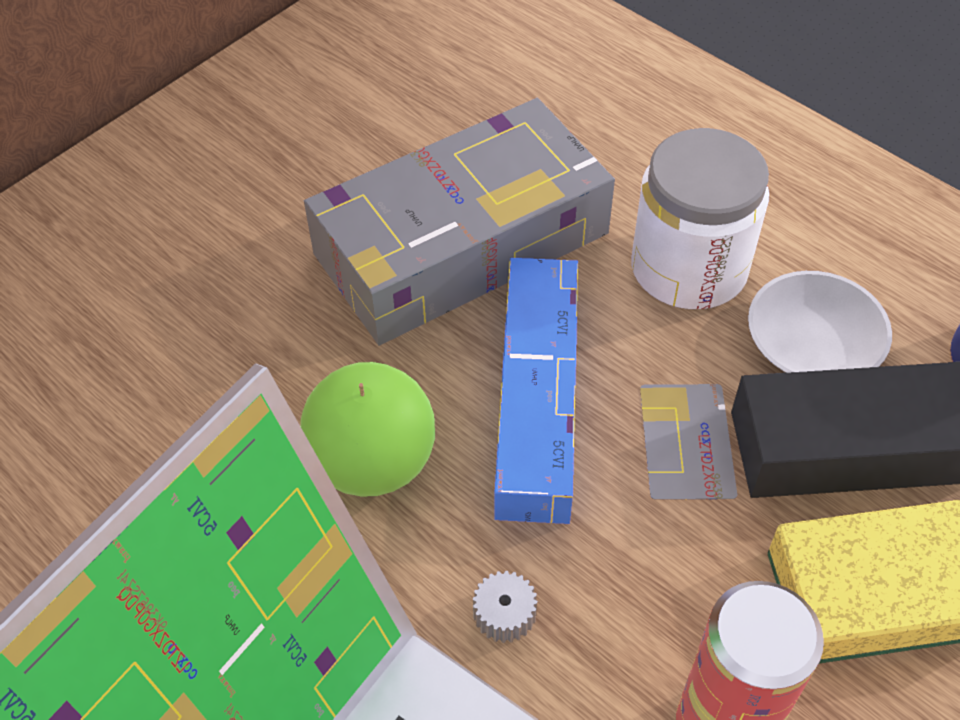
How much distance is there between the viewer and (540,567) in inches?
28.65

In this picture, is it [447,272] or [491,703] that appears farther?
[447,272]

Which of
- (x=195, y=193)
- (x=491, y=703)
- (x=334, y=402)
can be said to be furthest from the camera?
(x=195, y=193)

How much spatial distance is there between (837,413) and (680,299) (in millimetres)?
141

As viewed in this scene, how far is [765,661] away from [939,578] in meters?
0.184

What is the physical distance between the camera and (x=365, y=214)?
81.7 centimetres

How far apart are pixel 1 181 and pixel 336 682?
506mm

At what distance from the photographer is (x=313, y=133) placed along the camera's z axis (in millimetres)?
945

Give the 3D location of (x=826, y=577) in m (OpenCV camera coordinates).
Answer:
(0.195, 0.123, 0.684)

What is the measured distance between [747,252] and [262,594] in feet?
1.311

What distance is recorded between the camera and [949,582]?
0.682 meters

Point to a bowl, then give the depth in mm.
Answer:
(819, 323), 827 mm

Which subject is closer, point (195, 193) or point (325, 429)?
point (325, 429)

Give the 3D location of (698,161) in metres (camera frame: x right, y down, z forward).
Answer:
(0.141, -0.128, 0.783)

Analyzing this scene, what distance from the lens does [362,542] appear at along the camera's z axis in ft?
2.088

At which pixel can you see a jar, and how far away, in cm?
(699, 218), 76.5 cm

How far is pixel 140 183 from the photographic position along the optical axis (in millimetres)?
915

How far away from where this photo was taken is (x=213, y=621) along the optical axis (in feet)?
1.863

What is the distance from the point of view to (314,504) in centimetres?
60.0
